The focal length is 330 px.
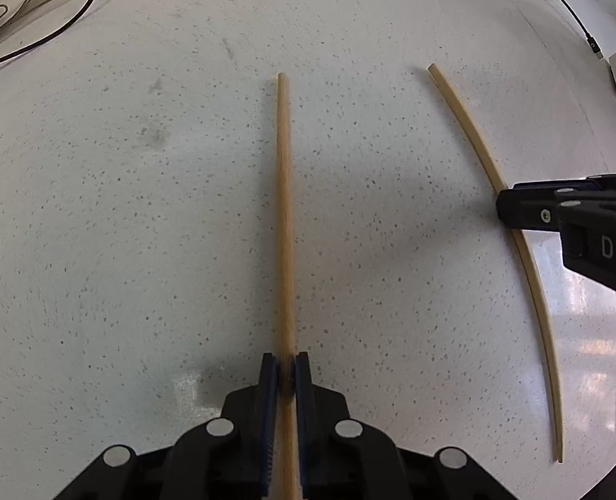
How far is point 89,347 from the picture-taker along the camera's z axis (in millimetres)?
120

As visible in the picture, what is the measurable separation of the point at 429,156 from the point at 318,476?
143 mm

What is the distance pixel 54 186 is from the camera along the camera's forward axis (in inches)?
5.16

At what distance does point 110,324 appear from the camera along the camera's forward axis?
0.404 ft

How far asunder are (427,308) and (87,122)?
19.4 centimetres

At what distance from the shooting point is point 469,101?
161mm

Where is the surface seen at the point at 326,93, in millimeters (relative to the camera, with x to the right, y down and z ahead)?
(10, -78, 151)

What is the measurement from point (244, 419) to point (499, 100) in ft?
0.699

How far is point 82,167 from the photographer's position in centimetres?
13.4

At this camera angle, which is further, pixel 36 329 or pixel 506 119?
pixel 506 119

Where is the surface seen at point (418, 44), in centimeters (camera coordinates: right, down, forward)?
(6.8, -12.7, 16.5)

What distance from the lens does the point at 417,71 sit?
0.160m

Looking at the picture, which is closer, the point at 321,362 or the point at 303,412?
the point at 303,412

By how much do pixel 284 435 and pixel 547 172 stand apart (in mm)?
204

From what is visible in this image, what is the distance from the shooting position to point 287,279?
13.2cm

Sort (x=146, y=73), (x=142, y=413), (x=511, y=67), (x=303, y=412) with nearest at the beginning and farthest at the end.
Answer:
1. (x=303, y=412)
2. (x=142, y=413)
3. (x=146, y=73)
4. (x=511, y=67)

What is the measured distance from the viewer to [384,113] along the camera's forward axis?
5.99 inches

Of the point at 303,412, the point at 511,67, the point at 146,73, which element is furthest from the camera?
the point at 511,67

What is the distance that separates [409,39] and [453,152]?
0.081 m

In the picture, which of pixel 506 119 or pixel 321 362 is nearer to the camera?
pixel 321 362

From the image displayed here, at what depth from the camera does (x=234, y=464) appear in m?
0.063

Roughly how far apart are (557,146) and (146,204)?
0.243 meters

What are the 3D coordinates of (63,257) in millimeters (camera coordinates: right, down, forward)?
(-115, 0, 126)
